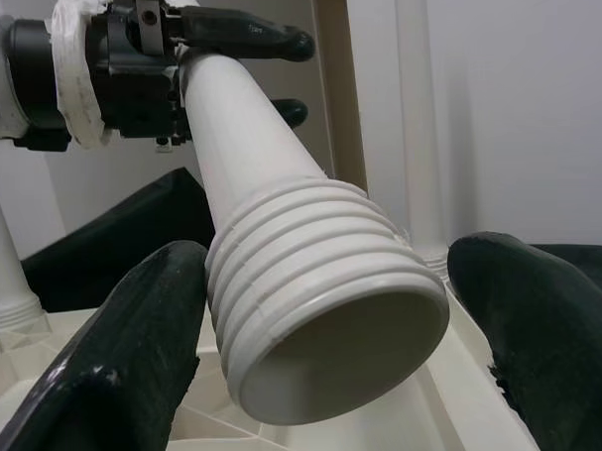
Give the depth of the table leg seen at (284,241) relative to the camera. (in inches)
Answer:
2.8 inches.
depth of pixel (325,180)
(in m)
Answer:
0.085 meters.
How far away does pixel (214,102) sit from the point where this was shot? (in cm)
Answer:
14.8 centimeters.
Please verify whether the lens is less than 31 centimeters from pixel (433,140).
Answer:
No.
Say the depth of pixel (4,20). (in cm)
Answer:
17.5 centimeters.
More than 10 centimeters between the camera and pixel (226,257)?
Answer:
No.
